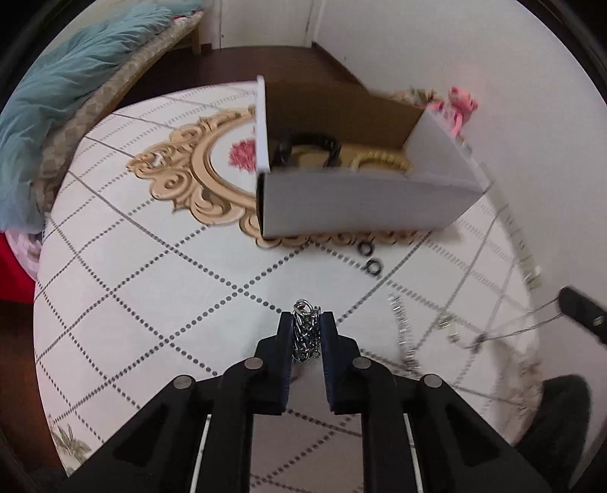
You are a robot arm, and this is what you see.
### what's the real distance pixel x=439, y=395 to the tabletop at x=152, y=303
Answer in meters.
0.172 meters.

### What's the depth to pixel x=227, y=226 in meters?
0.171 meters.

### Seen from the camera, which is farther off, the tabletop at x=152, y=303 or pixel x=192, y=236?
Pixel x=192, y=236.

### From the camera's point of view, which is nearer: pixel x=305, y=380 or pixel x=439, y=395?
Pixel x=439, y=395.

